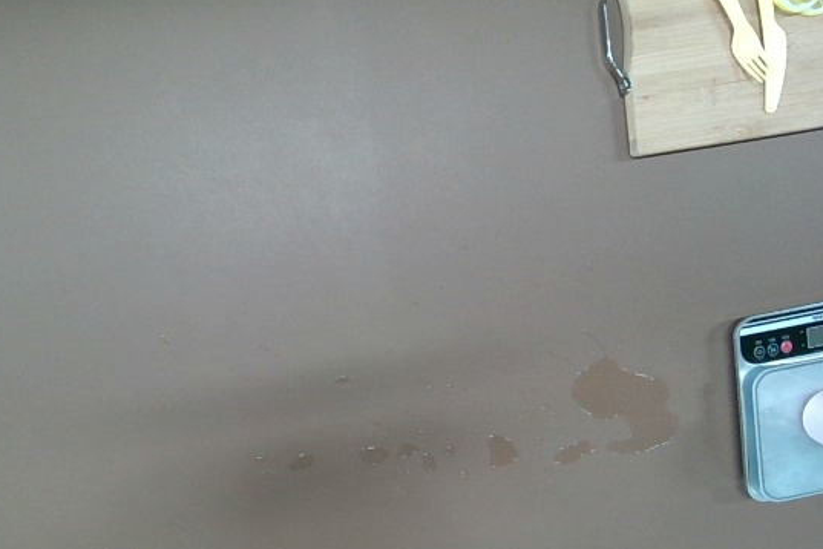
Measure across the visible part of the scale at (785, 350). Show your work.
True size ≈ 20.0 cm
Edges: (786, 310), (786, 500)
Size in the image = 500 − 310 = 190 px
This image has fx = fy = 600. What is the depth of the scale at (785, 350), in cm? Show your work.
Depth = focal length × true size / size in the image = 600 × 20.0 / 190 = 63.2 cm
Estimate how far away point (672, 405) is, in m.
0.631
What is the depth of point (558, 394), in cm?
62.2
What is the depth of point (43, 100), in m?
0.545
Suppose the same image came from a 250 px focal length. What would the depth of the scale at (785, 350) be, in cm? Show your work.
Depth = focal length × true size / size in the image = 250 × 20.0 / 190 = 26.3 cm
